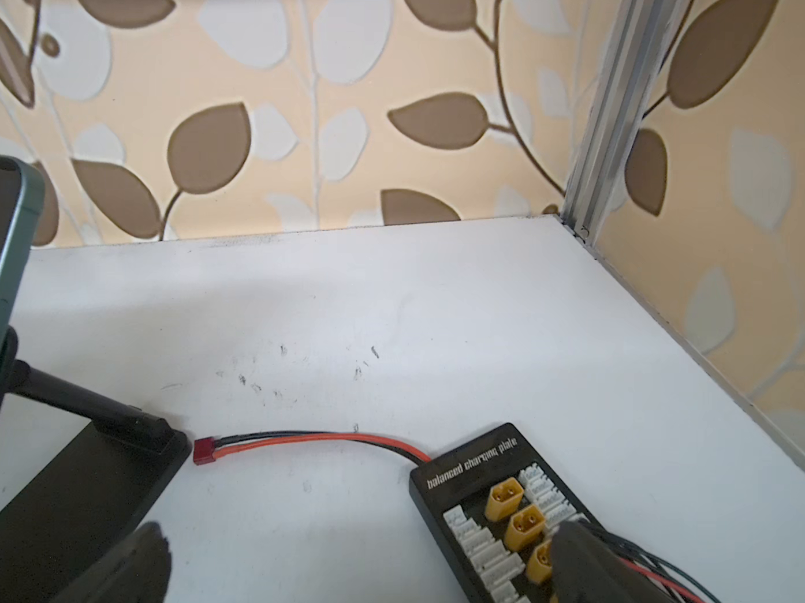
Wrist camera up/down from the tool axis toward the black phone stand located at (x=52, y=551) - Down
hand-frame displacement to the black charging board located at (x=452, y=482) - Right: 0.048 m, down: 0.067 m, forward: 0.081 m
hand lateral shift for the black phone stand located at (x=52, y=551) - Left: 0.151 m
